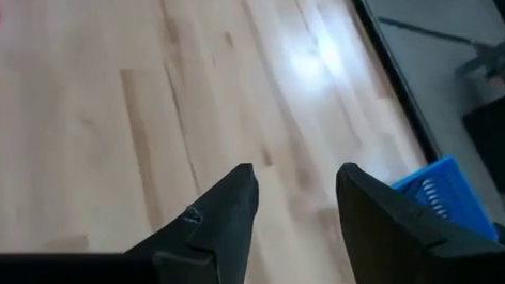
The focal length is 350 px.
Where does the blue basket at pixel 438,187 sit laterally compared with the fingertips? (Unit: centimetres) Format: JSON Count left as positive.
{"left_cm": -21}
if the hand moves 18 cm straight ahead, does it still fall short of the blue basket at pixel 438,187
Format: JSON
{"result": true}
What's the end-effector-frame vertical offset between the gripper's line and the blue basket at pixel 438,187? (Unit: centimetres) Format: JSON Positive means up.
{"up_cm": -18}
